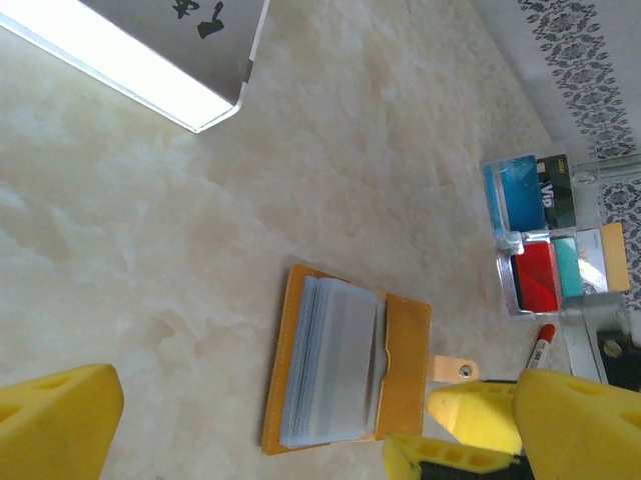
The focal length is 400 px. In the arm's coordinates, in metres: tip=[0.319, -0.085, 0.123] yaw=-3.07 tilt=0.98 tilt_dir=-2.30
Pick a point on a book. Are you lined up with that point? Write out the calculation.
Book: at (150, 24)
Where the gripper would land, going straight down: (129, 349)
Gap right in the picture: about -0.019 m (measured parallel to the ground, though from here the point appears right of the landing spot)
Gap up in the picture: about 0.121 m
Picture right, in the arm's axes = (cos(yaw), sin(yaw)) = (cos(-3.07), sin(-3.07)) = (-0.997, -0.072)
Picture up, in the arm's axes = (-sin(yaw), cos(yaw)) = (0.072, -0.997)
Move = gap right * picture right + gap up * picture up = -0.019 * (-0.997, -0.072) + 0.121 * (0.072, -0.997) = (0.028, -0.119) m
New position = tip + move = (0.319, -0.085) + (0.028, -0.119) = (0.347, -0.204) m
Distance to move = sqrt(0.028^2 + (-0.119)^2) = 0.122 m
Lined up (within 0.02 m)? 0.122 >= 0.02, so no
